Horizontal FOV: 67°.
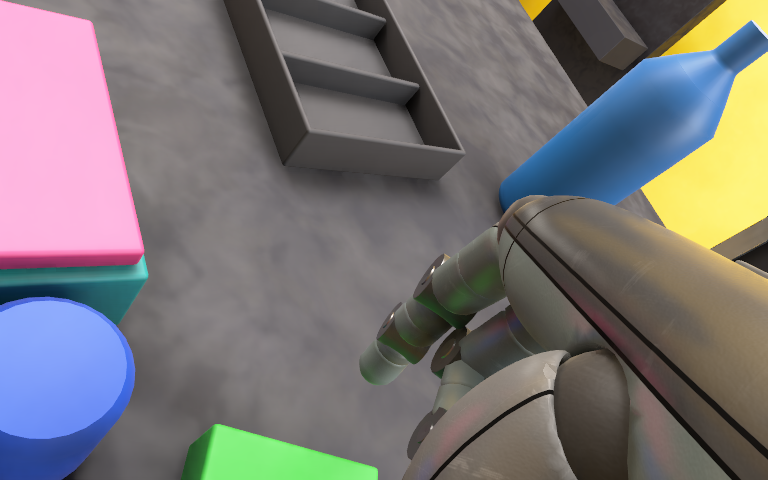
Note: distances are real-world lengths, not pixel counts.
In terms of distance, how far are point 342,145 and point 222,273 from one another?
0.116 meters

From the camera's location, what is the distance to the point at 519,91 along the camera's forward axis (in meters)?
0.642

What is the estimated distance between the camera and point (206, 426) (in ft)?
0.790

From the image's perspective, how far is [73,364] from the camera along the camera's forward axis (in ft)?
0.583

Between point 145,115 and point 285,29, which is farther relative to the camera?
point 285,29

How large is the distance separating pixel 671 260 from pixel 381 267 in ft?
0.881

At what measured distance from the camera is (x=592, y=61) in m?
2.006

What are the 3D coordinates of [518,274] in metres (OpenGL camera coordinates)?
(0.028, -0.007, -0.120)

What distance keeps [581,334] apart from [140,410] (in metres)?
0.194

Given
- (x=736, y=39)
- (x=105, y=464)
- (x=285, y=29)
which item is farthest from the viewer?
(x=285, y=29)

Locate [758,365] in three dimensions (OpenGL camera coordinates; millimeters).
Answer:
(43, -14, -67)

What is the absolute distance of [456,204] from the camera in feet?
1.453

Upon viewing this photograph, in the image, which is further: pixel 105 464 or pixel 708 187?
pixel 708 187

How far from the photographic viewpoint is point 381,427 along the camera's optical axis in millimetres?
291

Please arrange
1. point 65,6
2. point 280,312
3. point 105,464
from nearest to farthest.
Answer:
point 105,464 < point 280,312 < point 65,6

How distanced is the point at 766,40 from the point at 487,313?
0.241 metres

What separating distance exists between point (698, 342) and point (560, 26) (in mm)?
2251

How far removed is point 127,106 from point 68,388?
0.182 meters

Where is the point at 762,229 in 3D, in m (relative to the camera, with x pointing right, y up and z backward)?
(0.551, 0.015, -0.843)

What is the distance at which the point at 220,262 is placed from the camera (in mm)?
289

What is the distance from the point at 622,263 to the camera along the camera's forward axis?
0.096 m

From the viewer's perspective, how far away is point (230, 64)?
37.7cm

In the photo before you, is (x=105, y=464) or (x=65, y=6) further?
(x=65, y=6)
